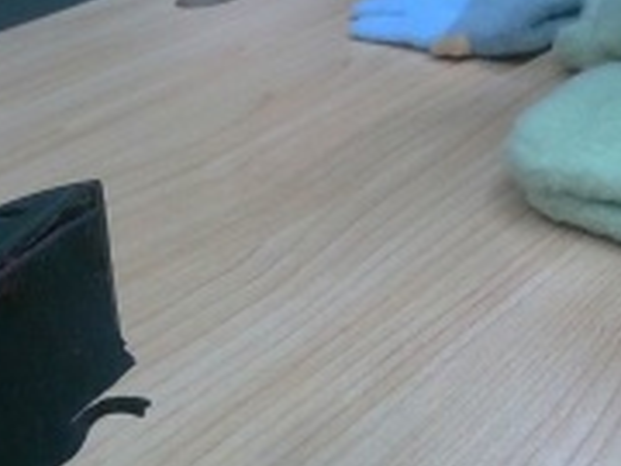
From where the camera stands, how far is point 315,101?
0.32 metres

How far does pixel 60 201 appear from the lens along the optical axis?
9.0cm

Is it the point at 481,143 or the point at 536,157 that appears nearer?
the point at 536,157

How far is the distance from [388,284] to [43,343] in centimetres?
13.5

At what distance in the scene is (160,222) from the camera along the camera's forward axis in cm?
26.2

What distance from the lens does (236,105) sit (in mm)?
330

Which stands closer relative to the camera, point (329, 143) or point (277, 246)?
point (277, 246)

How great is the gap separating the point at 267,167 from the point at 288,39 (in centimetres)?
13.1

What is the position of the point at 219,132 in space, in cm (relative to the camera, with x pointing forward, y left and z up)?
(31.2, 3.7, 4.1)

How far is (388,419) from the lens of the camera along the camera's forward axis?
171 millimetres

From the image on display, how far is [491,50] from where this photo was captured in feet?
1.00

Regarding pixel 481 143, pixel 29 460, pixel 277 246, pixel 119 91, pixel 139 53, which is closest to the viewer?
pixel 29 460

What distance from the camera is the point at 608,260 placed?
0.648 feet

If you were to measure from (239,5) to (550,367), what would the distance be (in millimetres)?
339

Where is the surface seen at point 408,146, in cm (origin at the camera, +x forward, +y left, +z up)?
(26.9, -3.6, 3.1)

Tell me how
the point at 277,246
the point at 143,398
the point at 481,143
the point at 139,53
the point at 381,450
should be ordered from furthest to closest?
the point at 139,53, the point at 481,143, the point at 277,246, the point at 143,398, the point at 381,450

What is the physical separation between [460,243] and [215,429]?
0.09m

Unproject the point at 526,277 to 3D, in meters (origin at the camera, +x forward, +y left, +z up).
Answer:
(0.199, -0.059, -0.012)

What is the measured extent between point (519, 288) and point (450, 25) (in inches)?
6.87

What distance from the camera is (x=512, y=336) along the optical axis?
0.18 m

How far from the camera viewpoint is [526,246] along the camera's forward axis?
8.25 inches

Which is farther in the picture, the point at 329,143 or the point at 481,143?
the point at 329,143

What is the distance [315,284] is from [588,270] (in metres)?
0.08
